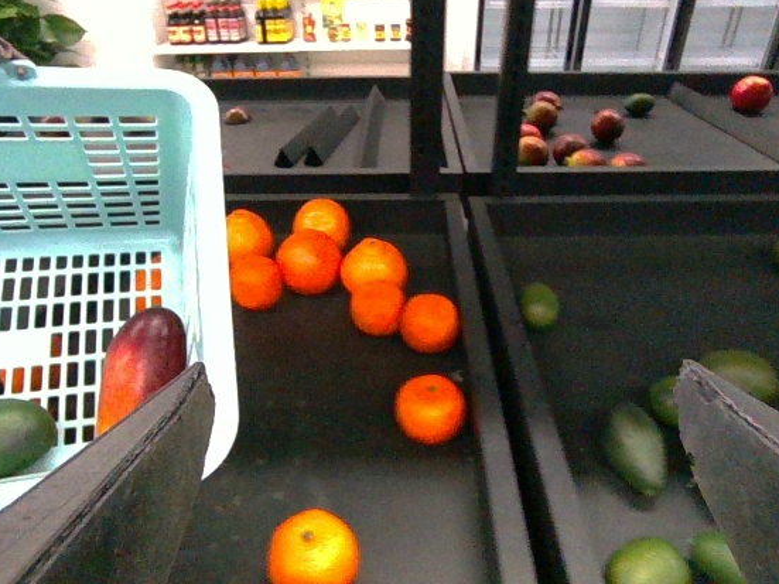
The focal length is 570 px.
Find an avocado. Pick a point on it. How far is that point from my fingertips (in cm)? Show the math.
Where the fingertips would meet: at (429, 377), depth ≈ 10.0 cm
Avocado: at (631, 436), depth ≈ 57.3 cm
Forward = object depth - fingertip depth = 57.3 - 10.0 = 47.3 cm
Right of the fingertips ≈ 24.4 cm
Down from the fingertips ≈ 16.7 cm
Total distance = sqrt(forward^2 + right^2 + down^2) = sqrt(47.3^2 + 24.4^2 + 16.7^2) = 55.8 cm
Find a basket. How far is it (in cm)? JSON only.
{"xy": [78, 191], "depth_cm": 45.7}
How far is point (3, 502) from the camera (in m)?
0.280
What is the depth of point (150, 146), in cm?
43.1
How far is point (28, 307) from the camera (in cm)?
48.8
